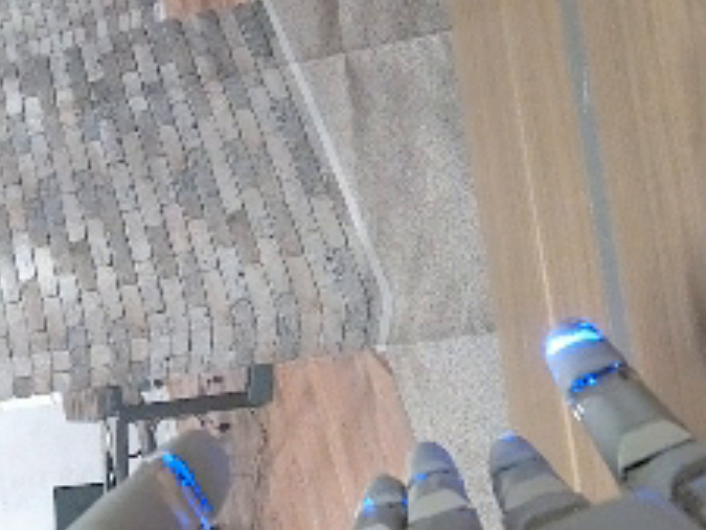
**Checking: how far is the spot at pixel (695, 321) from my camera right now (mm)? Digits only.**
205

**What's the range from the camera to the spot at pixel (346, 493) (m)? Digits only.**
0.564

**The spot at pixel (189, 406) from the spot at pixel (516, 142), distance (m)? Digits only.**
0.341

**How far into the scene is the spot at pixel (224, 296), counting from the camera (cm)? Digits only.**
58.8

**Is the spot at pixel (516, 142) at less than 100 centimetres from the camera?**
yes

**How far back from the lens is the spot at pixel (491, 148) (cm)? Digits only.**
46.3

